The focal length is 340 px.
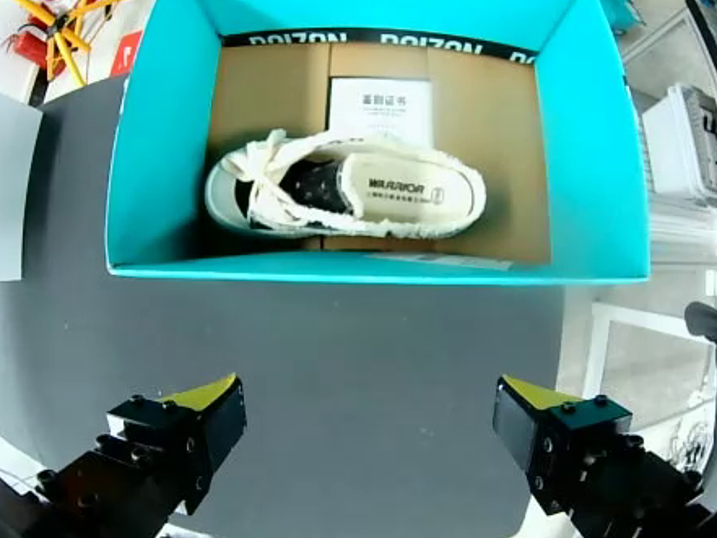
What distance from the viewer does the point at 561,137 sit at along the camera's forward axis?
297mm

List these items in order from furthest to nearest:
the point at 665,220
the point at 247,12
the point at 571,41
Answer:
the point at 665,220 → the point at 247,12 → the point at 571,41

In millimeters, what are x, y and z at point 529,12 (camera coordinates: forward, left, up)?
(245, -172, 264)

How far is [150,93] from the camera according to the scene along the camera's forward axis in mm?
224

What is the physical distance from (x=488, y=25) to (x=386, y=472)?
0.518 metres

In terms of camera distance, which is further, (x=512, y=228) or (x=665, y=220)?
(x=665, y=220)

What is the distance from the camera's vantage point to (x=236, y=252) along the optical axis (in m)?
0.347

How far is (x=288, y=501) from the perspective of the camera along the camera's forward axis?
36.1cm

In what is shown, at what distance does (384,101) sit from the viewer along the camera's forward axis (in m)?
0.342

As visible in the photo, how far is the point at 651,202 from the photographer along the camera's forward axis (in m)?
0.579

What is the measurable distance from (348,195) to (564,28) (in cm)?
29.8

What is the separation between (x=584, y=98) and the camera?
24.6 centimetres

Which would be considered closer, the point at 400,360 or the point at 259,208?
the point at 259,208

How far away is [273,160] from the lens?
0.864ft

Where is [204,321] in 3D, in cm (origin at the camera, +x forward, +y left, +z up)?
(35.6, 17.3, -5.8)

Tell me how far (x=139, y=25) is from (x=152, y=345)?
1682mm

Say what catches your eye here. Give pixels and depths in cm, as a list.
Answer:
- teal shoebox (160,122): 24.7 cm

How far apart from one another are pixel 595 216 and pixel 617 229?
32 millimetres
